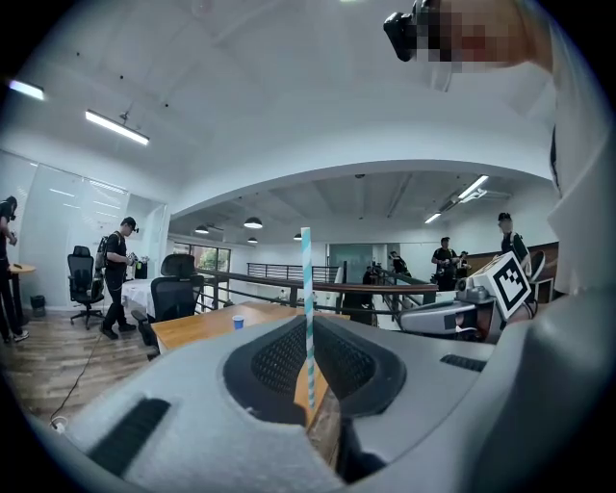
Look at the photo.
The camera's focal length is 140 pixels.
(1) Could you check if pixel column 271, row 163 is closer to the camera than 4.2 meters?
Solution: yes
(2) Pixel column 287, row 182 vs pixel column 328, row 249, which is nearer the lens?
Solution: pixel column 287, row 182
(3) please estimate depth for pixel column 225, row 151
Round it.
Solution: about 2.1 meters
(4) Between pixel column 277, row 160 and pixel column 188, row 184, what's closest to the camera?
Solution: pixel column 277, row 160
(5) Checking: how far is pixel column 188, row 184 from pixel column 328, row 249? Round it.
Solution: about 5.8 meters
